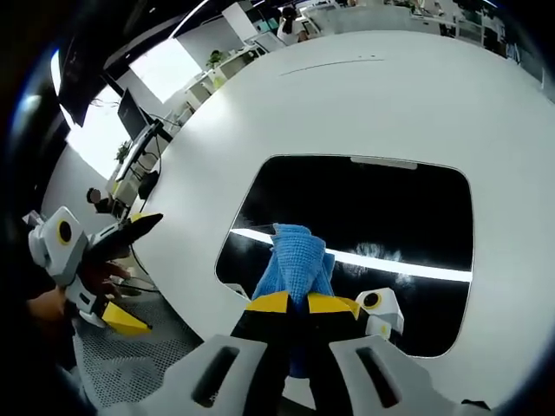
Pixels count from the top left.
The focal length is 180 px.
From the camera's point of view, is the spot at pixel 171,87 more than 680 cm away? (yes/no)
Answer:
No.
From the camera's point of view, is the spot at pixel 272,275 more than 20 cm away? (yes/no)
Answer:
No.
From the camera's point of view, is the spot at pixel 230,201 more than 9 cm away? (yes/no)
Answer:
Yes.
From the camera's point of view, is the spot at pixel 284,242 more than 9 cm away? (yes/no)
Answer:
Yes.
From the camera's point of view, is the spot at pixel 367,308 more than 6 cm away? (yes/no)
Answer:
Yes.
From the camera's point of view, is the spot at pixel 199,256 more than 40 cm away? (yes/no)
Answer:
No.
How far back from the lens is the spot at pixel 192,325? Roughly is fine.
Answer:
16 cm.
